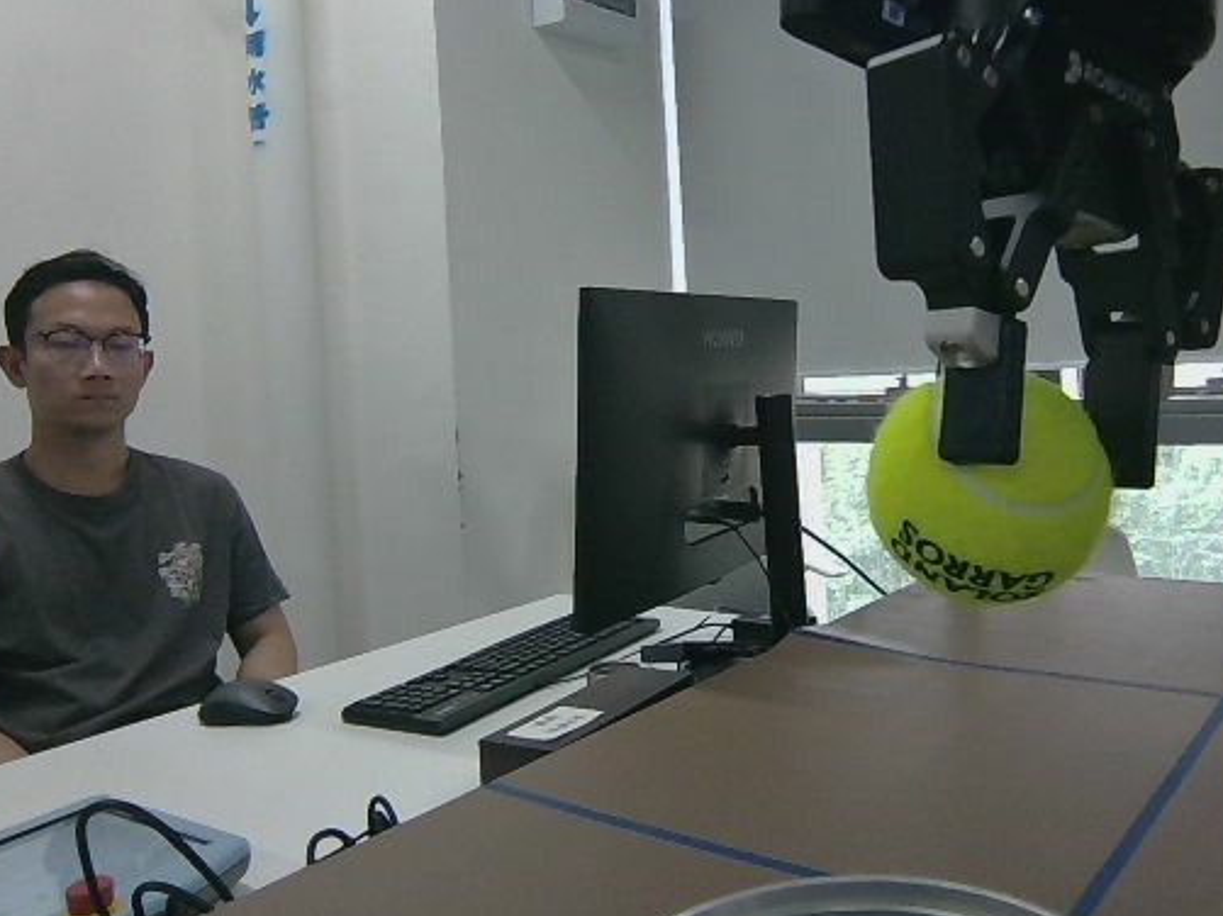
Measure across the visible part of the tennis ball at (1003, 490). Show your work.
Physical size ~ 6.2 cm
Edge pixels: (868, 501), (1111, 482)
Apparent size = sqrt((1111 - 868)**2 + (501 - 482)**2) = 244 px
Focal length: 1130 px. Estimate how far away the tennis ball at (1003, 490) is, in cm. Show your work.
Depth = focal length * physical size / apparent size = 1130 * 6.2 / 244 = 28.7 cm
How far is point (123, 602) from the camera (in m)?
1.60
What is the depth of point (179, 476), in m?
1.75
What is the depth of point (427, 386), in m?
2.39
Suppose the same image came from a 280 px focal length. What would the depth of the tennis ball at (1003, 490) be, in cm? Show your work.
Depth = focal length * physical size / apparent size = 280 * 6.2 / 244 = 7.1 cm
